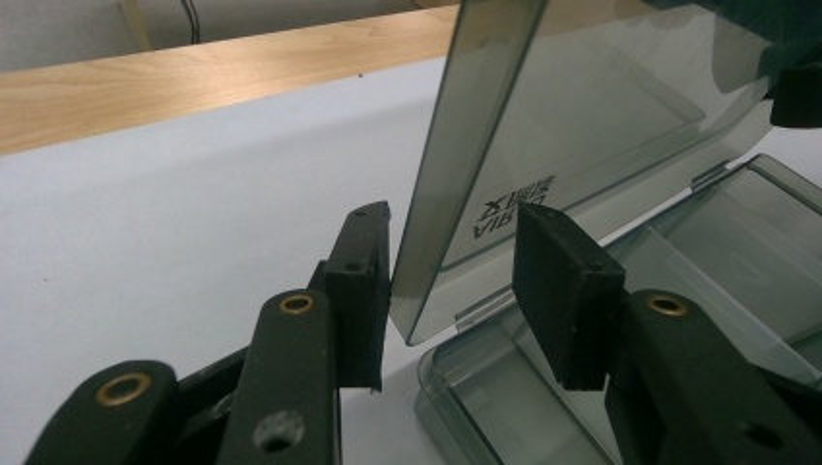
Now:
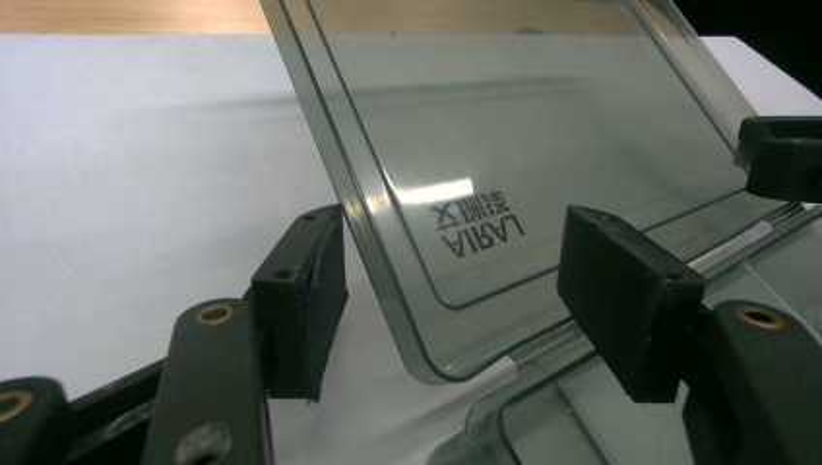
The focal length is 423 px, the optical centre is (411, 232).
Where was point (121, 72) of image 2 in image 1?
[147, 156]
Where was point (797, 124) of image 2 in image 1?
moved
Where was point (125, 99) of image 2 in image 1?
[154, 178]
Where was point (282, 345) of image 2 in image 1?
on the gripper
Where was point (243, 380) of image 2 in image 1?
on the gripper
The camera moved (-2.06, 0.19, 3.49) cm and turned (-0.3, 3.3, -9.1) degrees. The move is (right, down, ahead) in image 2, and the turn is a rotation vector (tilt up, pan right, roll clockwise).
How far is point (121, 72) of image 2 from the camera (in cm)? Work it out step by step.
Same point in image 1: (147, 156)
Lens distortion: small
Without the rotation = (147, 156) rotated by (0.3, -3.3, 9.1) degrees = (128, 106)
Disparity in y = 106 - 72 = 34 px
Pixels from centre = 106 - 232 = -126 px
Depth = (focal length * move down - pixels from centre * move ahead) / disparity = (423 * 0.19 - (-126) * 3.49) / 34 = (80.37 - (-439.74)) / 34 = 520.11 / 34 = 15.3 cm
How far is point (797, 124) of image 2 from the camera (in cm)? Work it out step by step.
Same point in image 1: it moved, so can't triangulate
Depth by eye ≈ 18.7 cm
